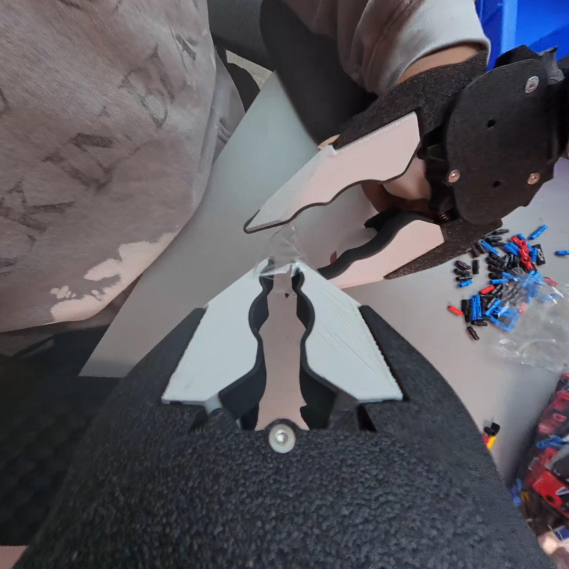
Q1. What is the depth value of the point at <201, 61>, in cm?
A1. 17.9 cm

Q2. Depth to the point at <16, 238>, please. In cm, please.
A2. 13.9 cm

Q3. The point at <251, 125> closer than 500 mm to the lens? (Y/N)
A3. Y

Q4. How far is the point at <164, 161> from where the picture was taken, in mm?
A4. 174 mm

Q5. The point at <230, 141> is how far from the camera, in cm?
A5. 23.7 cm

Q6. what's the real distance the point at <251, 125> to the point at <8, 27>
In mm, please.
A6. 174 mm

